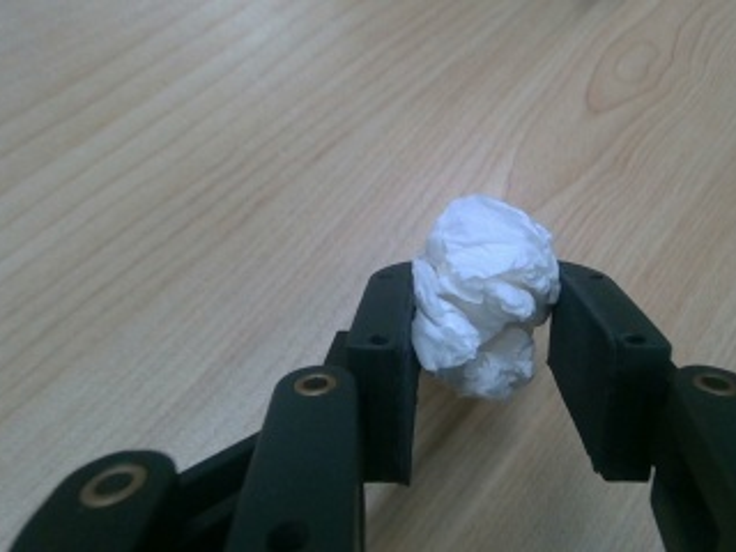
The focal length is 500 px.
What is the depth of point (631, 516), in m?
0.119
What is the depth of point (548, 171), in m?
0.156
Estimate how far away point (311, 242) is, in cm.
13.9
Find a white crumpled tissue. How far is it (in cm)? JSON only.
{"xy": [484, 297], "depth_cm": 9.0}
